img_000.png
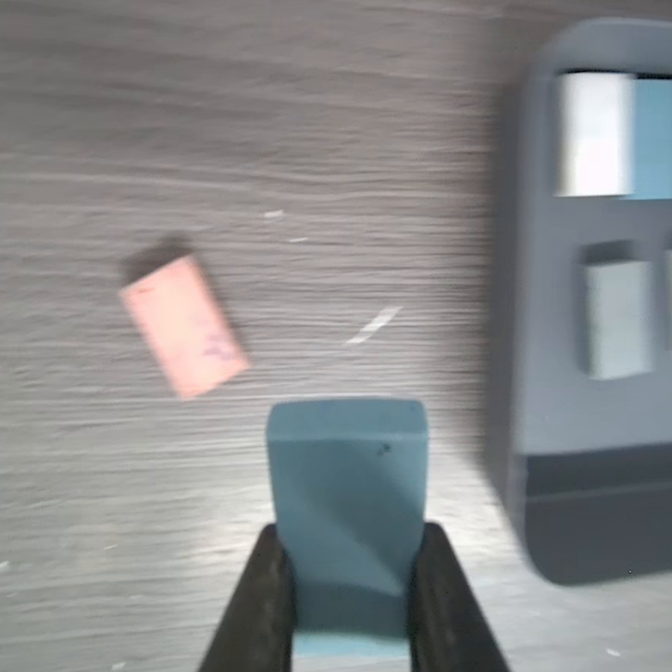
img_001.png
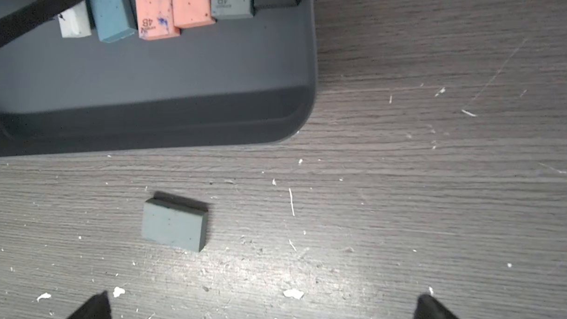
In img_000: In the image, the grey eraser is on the right.
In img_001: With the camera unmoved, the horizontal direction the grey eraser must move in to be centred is right.
